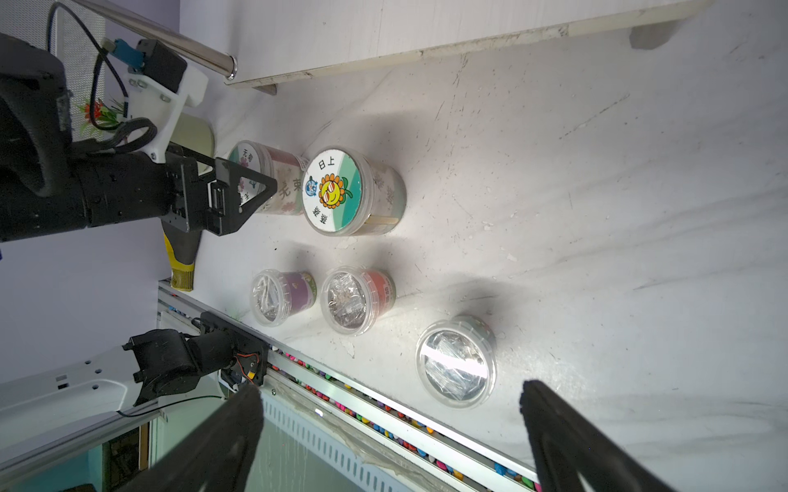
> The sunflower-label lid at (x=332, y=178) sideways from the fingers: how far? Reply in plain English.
The off-center distance of the sunflower-label lid at (x=332, y=178) from the gripper centerline is 5.7cm left.
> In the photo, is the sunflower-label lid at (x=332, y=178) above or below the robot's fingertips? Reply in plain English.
The sunflower-label lid at (x=332, y=178) appears above the robot's fingertips in the photo.
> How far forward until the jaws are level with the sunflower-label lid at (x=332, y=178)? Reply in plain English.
Ignoring sideways offset, the sunflower-label lid at (x=332, y=178) is ahead of the fingertips along the gripper's axis by 20.3cm.
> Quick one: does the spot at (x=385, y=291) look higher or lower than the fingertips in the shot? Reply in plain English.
The spot at (x=385, y=291) is higher in the shot.
